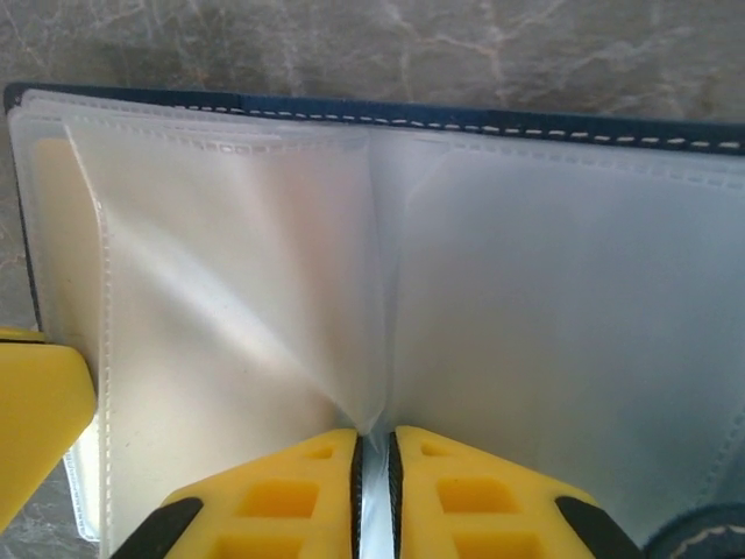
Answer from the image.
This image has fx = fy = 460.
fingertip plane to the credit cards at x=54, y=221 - 25 millimeters
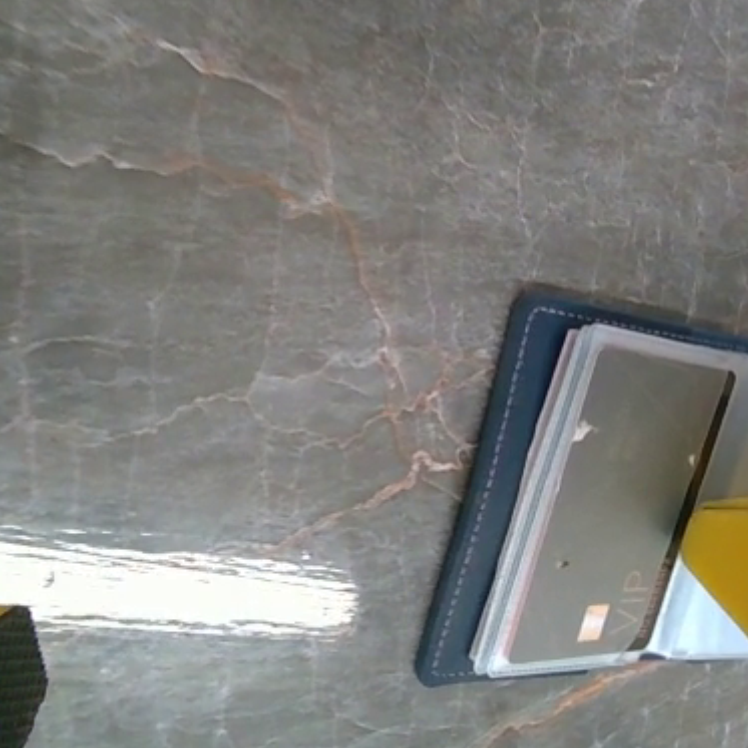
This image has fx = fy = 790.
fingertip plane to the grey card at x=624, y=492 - 103 millimeters
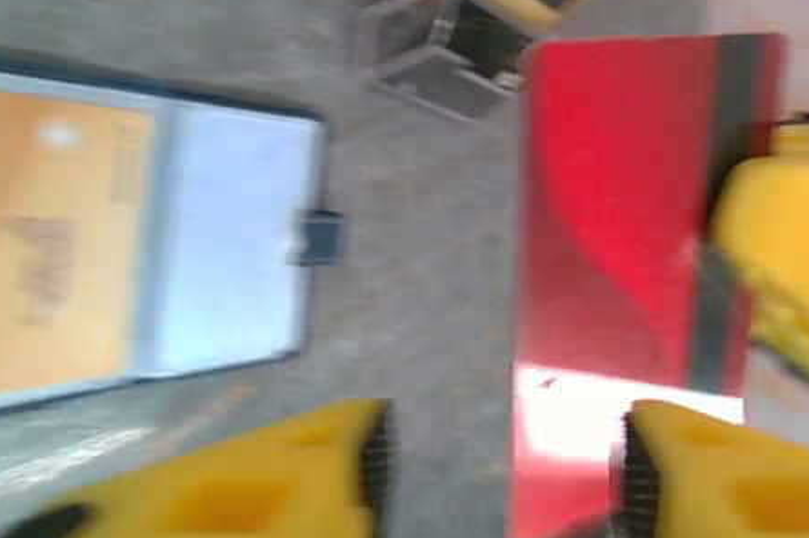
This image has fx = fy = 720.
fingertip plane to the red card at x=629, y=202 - 30 millimeters
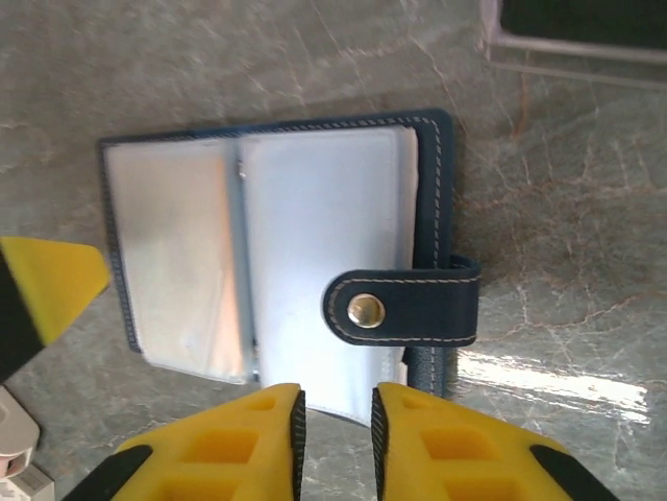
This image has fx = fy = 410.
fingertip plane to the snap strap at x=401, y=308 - 18 millimeters
